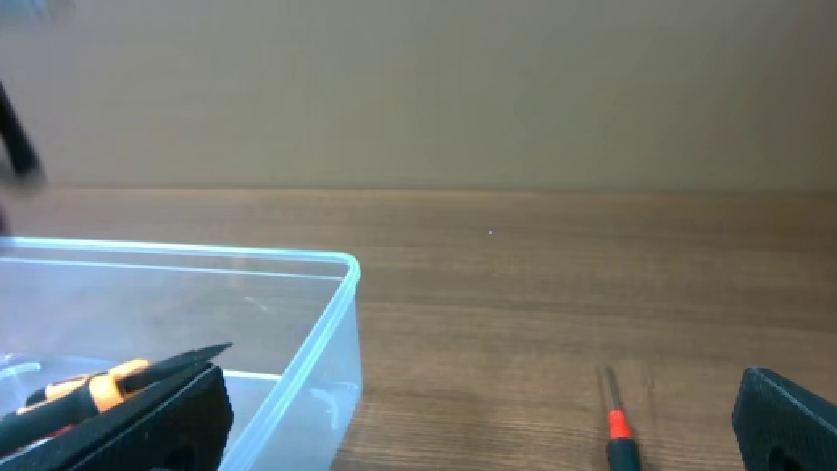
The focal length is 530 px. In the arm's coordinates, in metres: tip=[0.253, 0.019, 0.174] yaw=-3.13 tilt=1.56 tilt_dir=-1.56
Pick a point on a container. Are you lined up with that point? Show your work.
Container: at (86, 305)
Where the gripper would land if lowered vertically: below the image
Gap right in the image ~ -0.282 m
Gap up in the image ~ 0.220 m
Image right, in the arm's axes = (cos(yaw), sin(yaw)) = (cos(-3.13), sin(-3.13)) = (-1.000, -0.012)
Image up, in the arm's axes = (-sin(yaw), cos(yaw)) = (0.012, -1.000)
Move = gap right * image right + gap up * image up = -0.282 * (-1.000, -0.012) + 0.220 * (0.012, -1.000) = (0.285, -0.217) m
Target = tip + move = (0.253, 0.019) + (0.285, -0.217) = (0.538, -0.198) m
Length of the move = sqrt(0.285**2 + (-0.217)**2) = 0.358 m
Lined up (within 0.02 m)? 0.358 >= 0.02, so no
